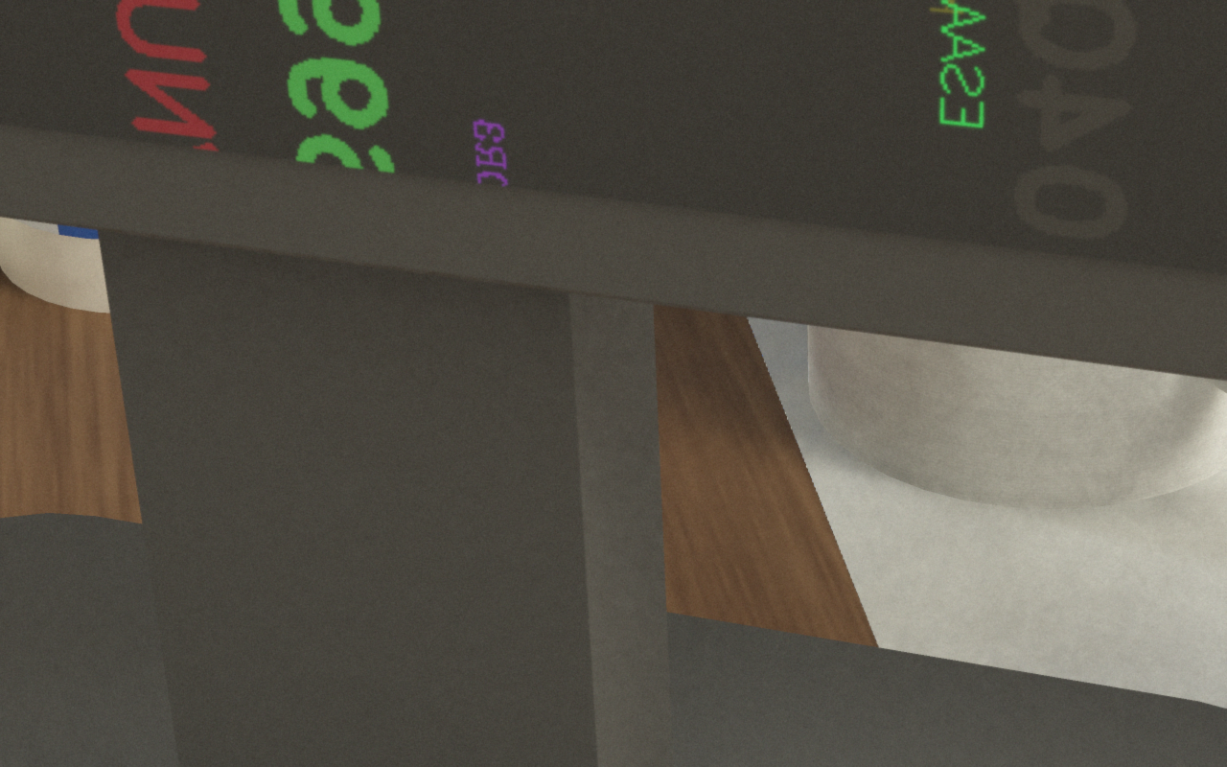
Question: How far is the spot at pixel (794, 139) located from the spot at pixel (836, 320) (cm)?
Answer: 2.0 cm.

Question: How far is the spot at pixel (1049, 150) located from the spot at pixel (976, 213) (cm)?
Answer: 1.0 cm.

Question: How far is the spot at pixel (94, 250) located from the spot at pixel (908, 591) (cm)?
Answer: 16.7 cm.

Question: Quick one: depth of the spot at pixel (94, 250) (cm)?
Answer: 51.9 cm.

